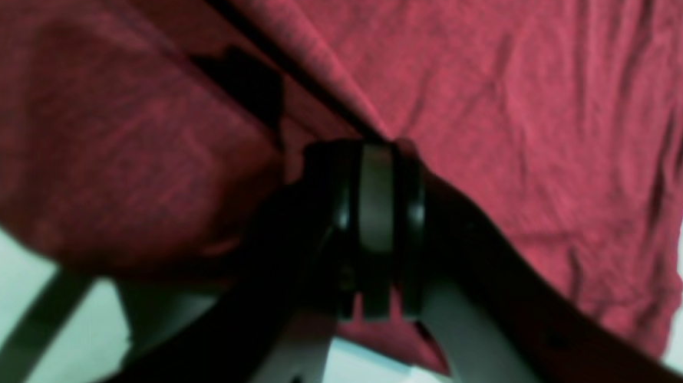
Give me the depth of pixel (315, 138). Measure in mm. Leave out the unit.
124

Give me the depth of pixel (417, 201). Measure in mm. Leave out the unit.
84

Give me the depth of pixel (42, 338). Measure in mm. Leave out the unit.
99

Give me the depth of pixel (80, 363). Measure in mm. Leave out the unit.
103

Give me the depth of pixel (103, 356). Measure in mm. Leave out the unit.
105

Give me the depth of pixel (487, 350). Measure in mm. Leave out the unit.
62

